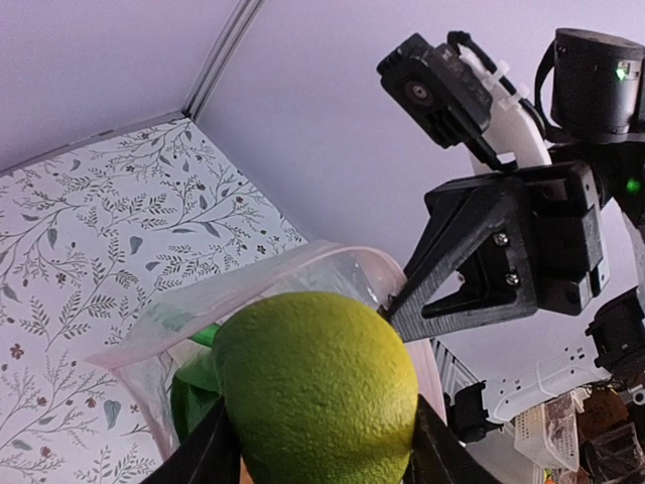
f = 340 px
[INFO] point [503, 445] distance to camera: 0.63 meters
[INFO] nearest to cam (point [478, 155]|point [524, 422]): Point [478, 155]
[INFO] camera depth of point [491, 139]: 0.15 meters
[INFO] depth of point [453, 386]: 0.65 meters
